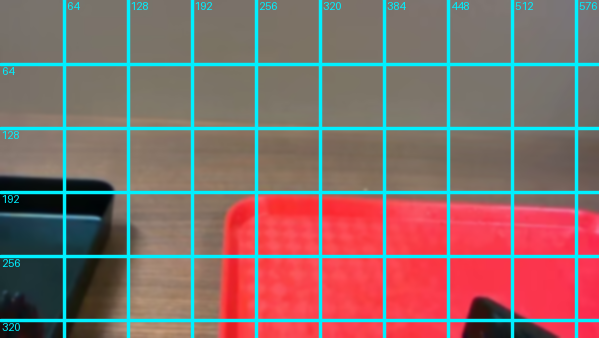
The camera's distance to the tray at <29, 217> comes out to 36.2 centimeters.
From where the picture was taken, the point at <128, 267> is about 33.5 centimeters away.
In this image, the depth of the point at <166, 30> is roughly 53.9 centimeters.
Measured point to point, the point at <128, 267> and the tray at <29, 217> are 11.5 centimeters apart.
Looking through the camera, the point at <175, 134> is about 55.5 centimeters away.
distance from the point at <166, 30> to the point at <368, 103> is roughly 29.9 centimeters
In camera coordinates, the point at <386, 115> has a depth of 64.6 centimeters.
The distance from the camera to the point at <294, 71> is 59.2 centimeters.
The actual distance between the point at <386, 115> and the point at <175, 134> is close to 30.8 centimeters.
